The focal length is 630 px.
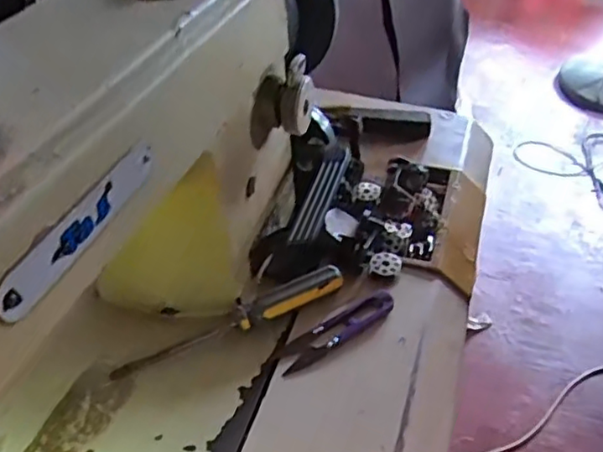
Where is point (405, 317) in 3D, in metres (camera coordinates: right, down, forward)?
(0.078, 0.069, 0.463)

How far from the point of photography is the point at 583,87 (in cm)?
235.0

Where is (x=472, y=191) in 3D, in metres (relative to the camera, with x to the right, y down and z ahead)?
(0.165, -0.033, 0.589)

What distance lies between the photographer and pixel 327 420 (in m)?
0.40

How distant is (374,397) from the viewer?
40.6cm

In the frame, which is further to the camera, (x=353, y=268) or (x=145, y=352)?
(x=353, y=268)

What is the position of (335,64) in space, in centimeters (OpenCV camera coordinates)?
(7.9, -36.4, 143.7)

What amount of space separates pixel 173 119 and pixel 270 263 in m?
0.19

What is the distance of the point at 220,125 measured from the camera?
38.4 cm

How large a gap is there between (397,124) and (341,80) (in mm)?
867

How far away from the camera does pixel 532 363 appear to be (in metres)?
1.39

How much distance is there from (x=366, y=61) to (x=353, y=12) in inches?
5.11

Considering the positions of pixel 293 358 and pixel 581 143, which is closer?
pixel 293 358

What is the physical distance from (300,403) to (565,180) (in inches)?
69.12

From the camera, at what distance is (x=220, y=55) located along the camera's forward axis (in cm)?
38.0

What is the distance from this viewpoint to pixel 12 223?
23.1cm

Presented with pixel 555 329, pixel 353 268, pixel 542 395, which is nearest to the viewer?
pixel 353 268

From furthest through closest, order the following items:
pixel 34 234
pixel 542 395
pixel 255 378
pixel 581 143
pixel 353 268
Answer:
1. pixel 581 143
2. pixel 542 395
3. pixel 353 268
4. pixel 255 378
5. pixel 34 234

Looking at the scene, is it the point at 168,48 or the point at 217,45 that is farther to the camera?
the point at 217,45

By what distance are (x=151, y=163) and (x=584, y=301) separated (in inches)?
59.21

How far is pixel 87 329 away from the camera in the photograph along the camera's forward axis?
0.46 m

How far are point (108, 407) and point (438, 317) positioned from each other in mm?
240

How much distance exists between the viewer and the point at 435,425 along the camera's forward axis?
1.334 ft
